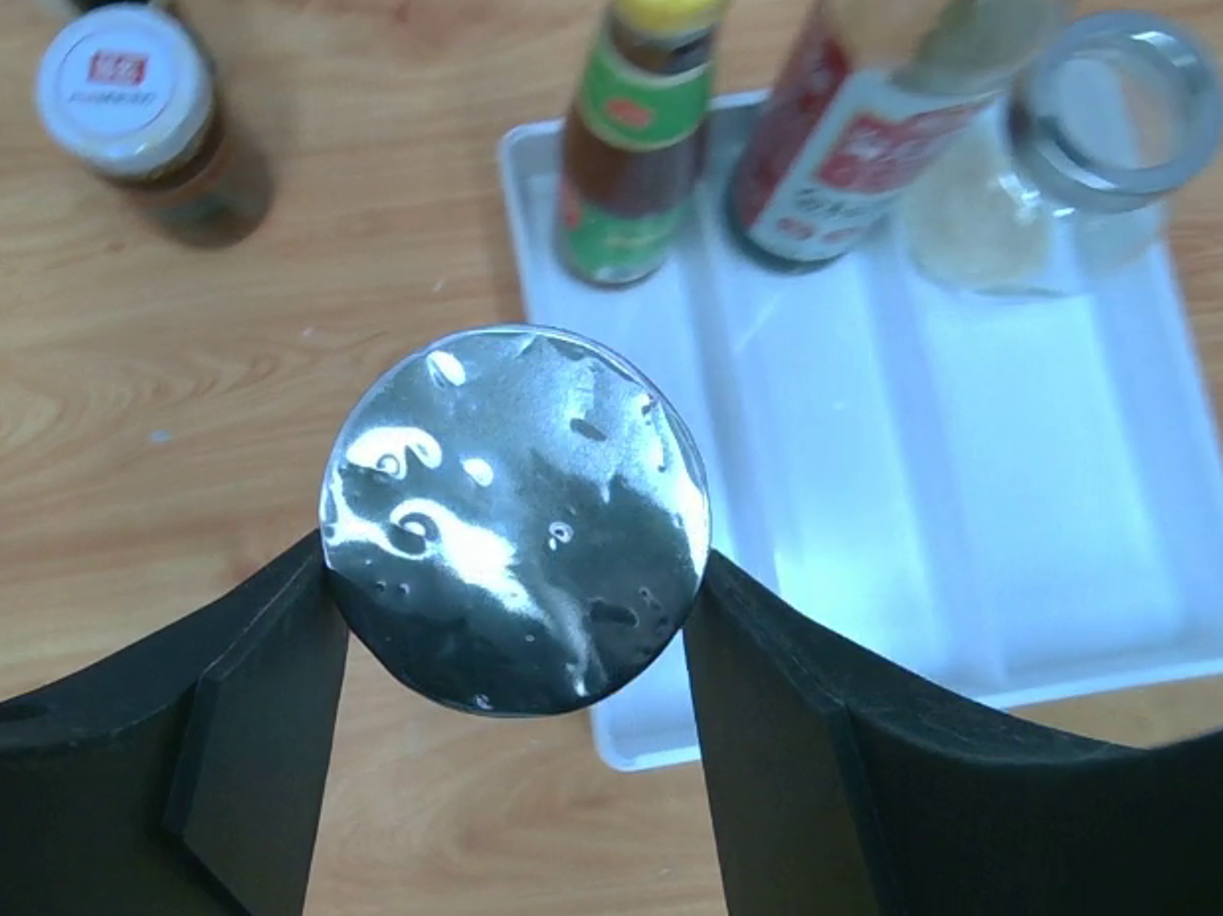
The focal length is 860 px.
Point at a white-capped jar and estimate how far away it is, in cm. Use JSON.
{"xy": [129, 103], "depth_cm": 31.0}
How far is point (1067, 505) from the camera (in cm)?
37.6
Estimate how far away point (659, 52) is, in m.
0.229
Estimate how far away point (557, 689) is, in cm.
11.9
